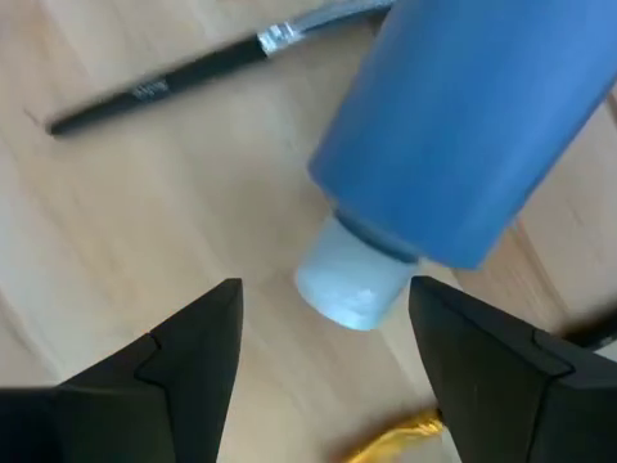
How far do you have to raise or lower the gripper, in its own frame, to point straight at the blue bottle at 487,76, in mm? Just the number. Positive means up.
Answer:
+55
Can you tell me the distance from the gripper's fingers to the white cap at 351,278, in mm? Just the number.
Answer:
7
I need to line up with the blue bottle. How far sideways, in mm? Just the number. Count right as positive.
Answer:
+27
